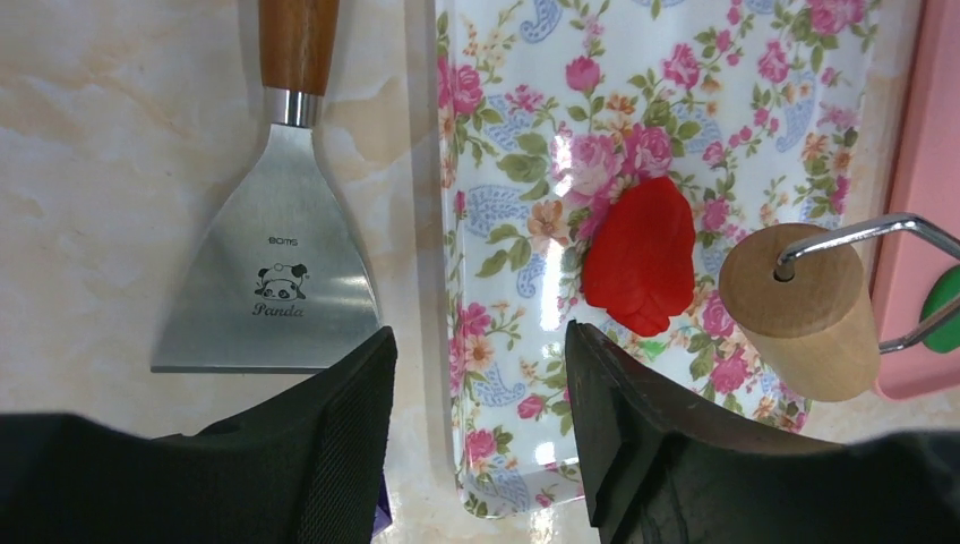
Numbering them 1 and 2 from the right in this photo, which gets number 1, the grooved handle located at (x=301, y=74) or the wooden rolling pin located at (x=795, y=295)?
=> The wooden rolling pin
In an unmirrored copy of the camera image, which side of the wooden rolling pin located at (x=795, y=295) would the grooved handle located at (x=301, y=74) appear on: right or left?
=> Left
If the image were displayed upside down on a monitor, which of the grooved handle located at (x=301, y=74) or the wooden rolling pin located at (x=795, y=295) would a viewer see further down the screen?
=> The grooved handle
